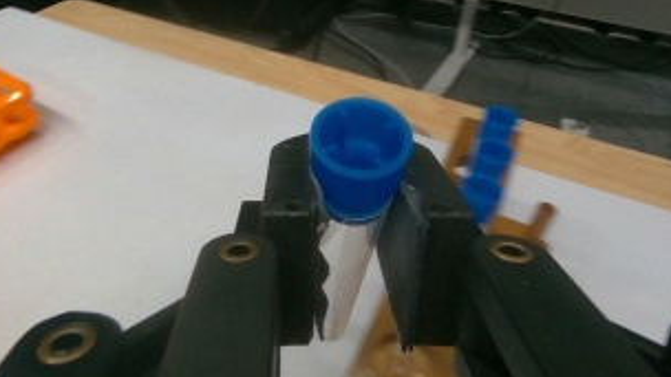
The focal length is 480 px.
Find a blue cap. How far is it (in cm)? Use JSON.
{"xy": [363, 184], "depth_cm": 8.1}
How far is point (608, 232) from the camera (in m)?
0.33
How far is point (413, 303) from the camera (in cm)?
8.0
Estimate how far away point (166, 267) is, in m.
0.31
